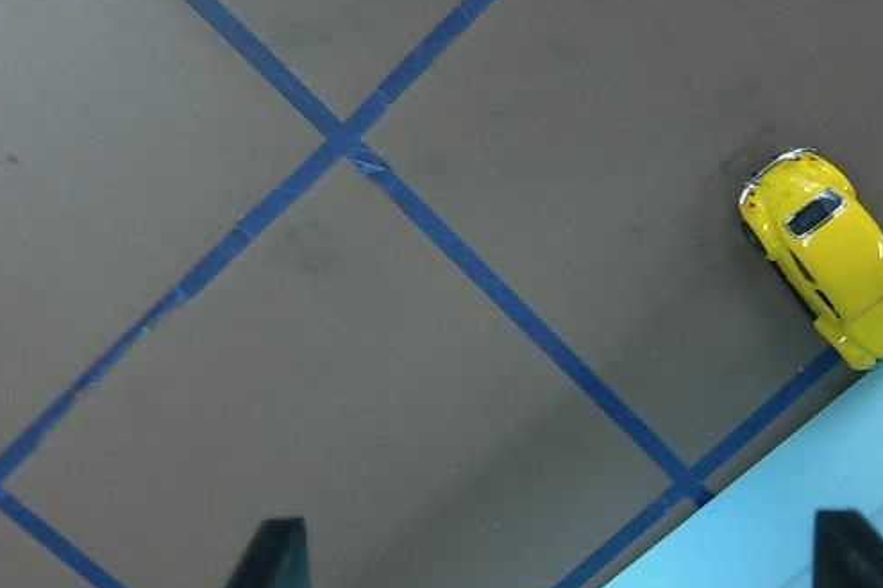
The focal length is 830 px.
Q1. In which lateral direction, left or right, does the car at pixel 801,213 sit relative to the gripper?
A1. right

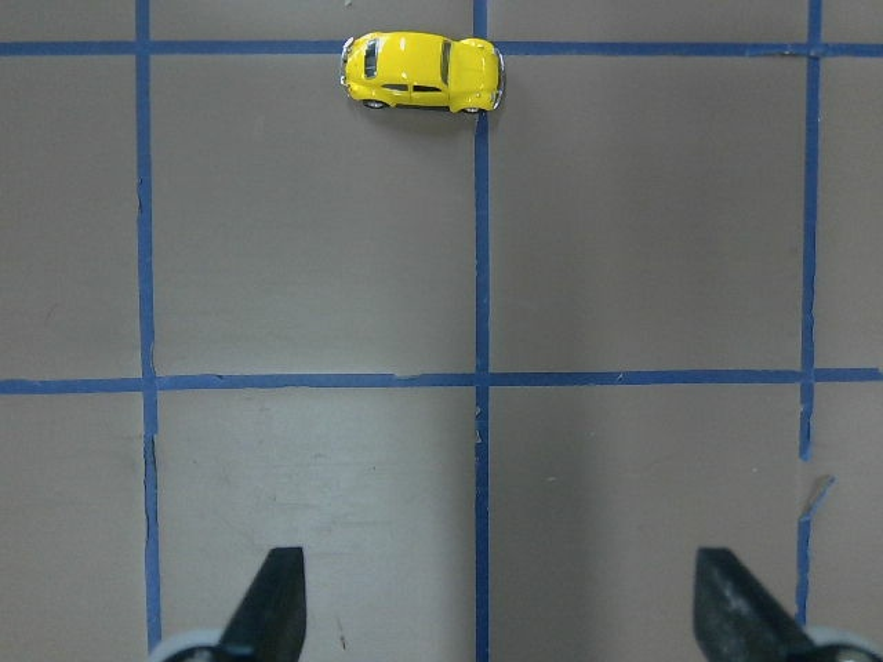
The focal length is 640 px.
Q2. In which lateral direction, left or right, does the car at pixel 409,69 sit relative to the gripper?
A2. left

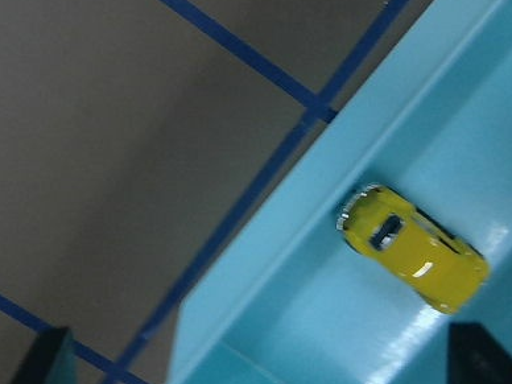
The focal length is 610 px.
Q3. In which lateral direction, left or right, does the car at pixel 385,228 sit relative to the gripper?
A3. right

